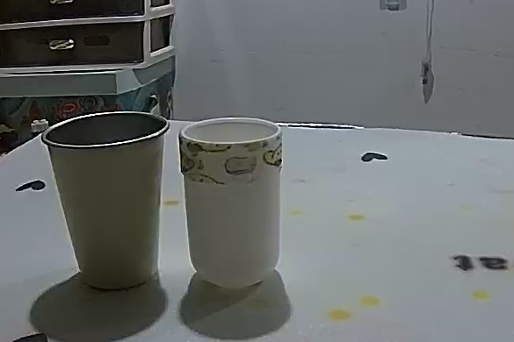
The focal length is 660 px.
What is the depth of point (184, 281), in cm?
43.3
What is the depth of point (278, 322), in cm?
38.9
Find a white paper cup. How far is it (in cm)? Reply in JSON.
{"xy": [232, 198], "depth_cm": 39.0}
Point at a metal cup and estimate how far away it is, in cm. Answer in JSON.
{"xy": [108, 196], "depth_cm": 38.5}
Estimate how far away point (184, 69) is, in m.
1.378
